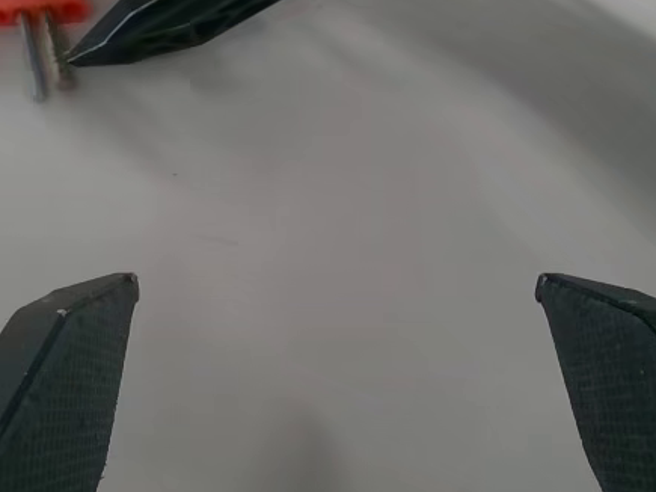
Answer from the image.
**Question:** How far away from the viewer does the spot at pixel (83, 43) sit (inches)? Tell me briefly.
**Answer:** About 7.0 inches from the camera.

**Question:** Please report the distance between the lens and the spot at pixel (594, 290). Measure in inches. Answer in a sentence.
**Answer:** It's about 3.6 inches away.

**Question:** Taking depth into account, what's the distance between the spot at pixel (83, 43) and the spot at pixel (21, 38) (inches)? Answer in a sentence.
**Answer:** The distance is about 1.1 inches.

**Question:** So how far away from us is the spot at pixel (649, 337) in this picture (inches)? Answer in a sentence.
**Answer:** It's 3.0 inches away.

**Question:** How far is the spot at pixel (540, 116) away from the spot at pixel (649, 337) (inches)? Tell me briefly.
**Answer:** Approximately 6.5 inches.

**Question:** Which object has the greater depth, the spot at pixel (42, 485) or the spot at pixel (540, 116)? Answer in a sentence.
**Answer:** The spot at pixel (540, 116) lies farther out.

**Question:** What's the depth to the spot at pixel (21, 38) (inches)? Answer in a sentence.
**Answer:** It's about 7.4 inches away.

